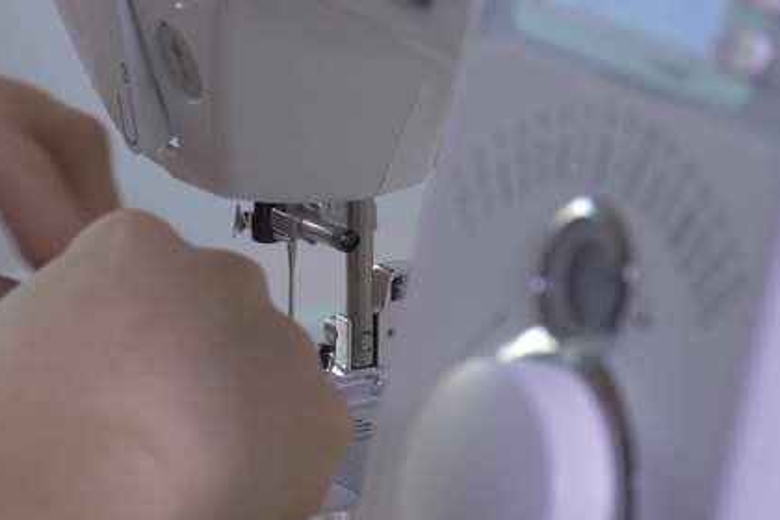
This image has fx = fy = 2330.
From where the picture was taken, the metal shaft near 361,283 is about 61.0 cm away.
The round control dial near 585,275 has a depth from the camera of 30.6 cm.
Measured from the camera, pixel 688,314 is 28.8 cm away.
Along the optical axis, pixel 275,507 lies beyond pixel 480,468 by 11.3 cm.
In camera coordinates, pixel 630,8 has a depth of 30.0 cm.
